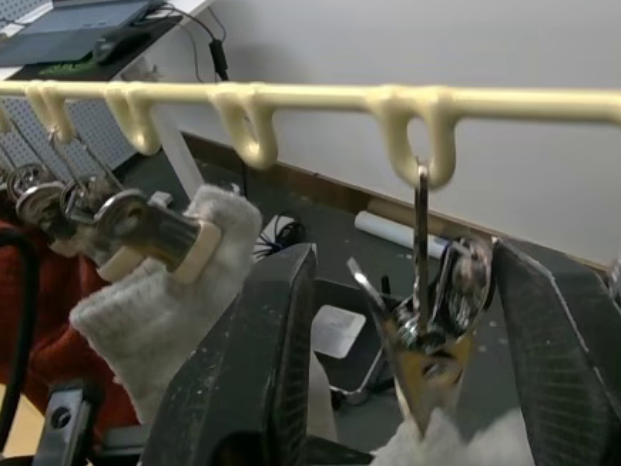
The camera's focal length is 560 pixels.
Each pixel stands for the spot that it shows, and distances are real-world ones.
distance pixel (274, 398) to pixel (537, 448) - 4.1 cm.
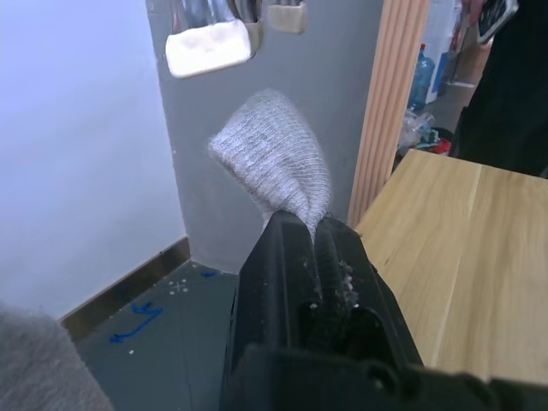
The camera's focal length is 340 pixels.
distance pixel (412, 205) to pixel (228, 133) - 31.7 cm.
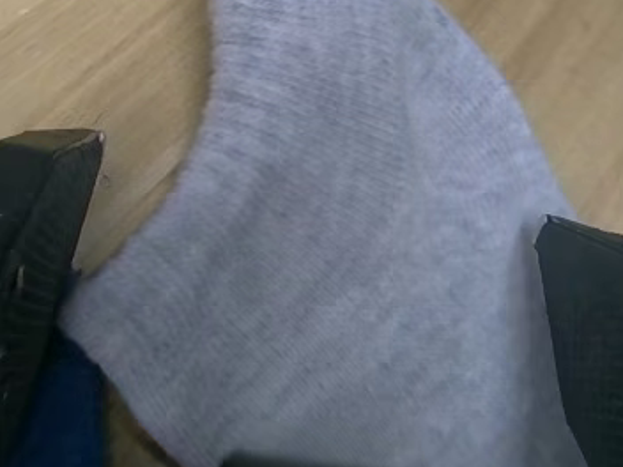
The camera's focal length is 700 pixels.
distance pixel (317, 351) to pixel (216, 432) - 1.6 cm.
